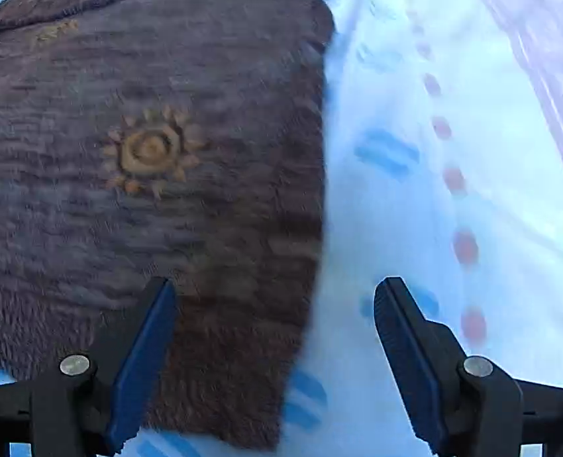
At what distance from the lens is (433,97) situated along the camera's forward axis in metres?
0.203

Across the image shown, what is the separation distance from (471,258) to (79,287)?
0.167m

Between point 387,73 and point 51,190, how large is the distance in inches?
7.74

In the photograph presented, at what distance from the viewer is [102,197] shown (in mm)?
186

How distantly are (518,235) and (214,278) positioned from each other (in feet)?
0.432

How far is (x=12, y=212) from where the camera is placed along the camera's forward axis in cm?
18.5

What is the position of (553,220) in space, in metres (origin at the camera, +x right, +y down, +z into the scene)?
(0.125, 0.000, 0.158)

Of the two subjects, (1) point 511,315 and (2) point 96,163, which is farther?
(2) point 96,163

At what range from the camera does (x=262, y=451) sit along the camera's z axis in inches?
5.02

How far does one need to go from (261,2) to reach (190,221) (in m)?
0.195

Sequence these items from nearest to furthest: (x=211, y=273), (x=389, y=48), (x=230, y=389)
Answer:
(x=230, y=389)
(x=211, y=273)
(x=389, y=48)

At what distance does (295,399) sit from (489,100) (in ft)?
0.597

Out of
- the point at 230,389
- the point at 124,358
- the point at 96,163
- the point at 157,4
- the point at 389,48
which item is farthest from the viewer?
the point at 157,4

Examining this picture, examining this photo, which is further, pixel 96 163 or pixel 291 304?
pixel 96 163

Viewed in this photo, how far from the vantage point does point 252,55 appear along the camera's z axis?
229 millimetres

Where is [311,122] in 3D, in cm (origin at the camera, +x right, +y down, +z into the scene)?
(1.5, -5.2, 19.6)

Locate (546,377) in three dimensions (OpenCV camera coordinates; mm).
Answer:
(101, 60, 126)

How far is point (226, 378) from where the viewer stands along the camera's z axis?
0.143 m

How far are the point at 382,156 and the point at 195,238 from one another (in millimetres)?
94

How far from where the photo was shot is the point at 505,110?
193mm

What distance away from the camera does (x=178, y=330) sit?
15.3 cm

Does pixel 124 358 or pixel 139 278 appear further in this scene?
pixel 139 278

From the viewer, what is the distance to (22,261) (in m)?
0.171
